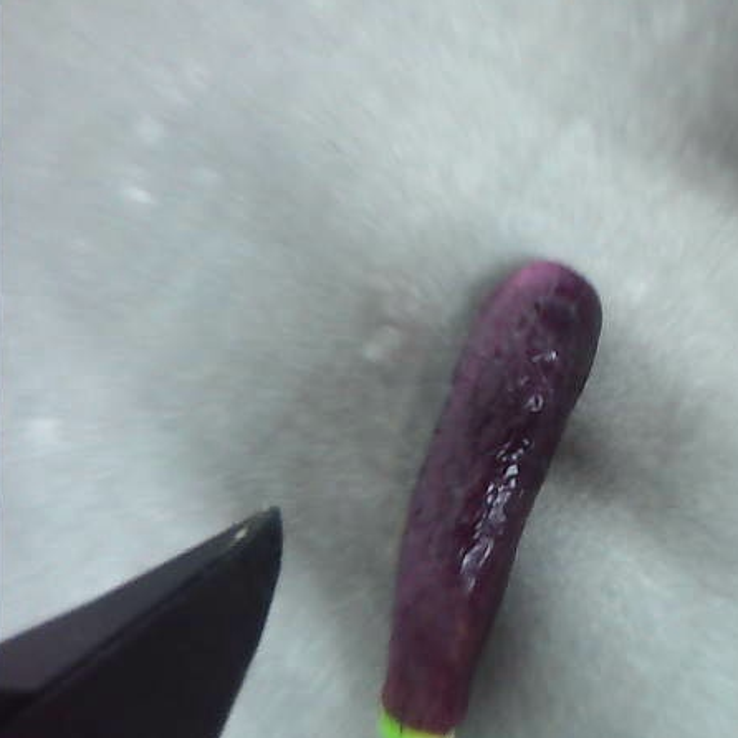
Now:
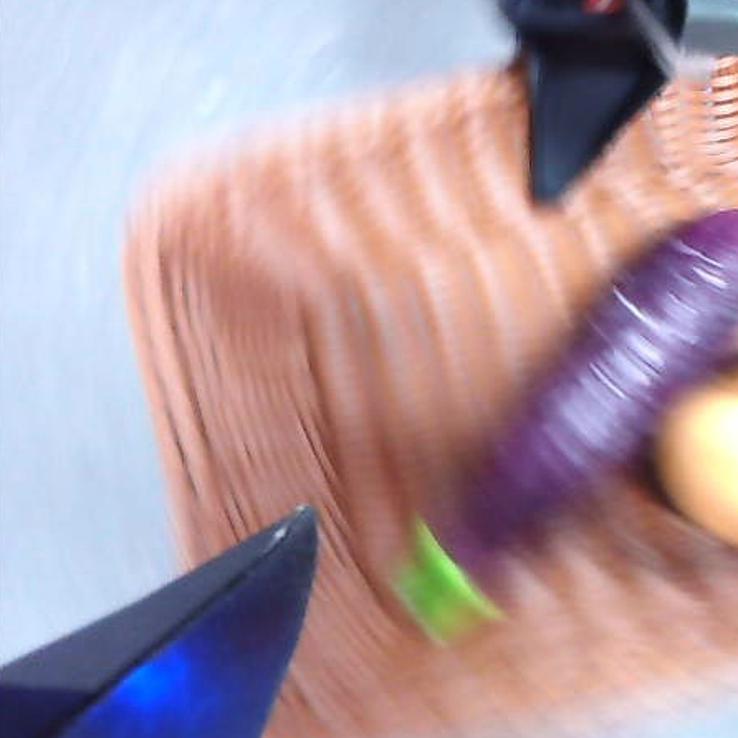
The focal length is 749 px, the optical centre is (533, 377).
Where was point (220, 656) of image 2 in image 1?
on the gripper
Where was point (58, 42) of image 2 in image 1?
out of view
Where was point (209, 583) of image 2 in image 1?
on the gripper
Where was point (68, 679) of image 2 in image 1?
on the gripper
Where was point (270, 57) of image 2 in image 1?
out of view
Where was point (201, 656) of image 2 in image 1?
on the gripper
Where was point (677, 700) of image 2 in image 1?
on the gripper
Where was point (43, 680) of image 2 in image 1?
on the gripper
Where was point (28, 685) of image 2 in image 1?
on the gripper
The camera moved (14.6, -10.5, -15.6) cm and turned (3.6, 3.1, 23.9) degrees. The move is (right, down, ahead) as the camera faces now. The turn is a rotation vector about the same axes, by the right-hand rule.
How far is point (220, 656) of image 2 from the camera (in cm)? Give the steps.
Same point in image 1: it moves with the camera, so can't triangulate
Depth ≈ 8.0 cm
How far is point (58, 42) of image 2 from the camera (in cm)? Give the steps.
Same point in image 1: out of view, so can't triangulate
Depth ≈ 55.4 cm
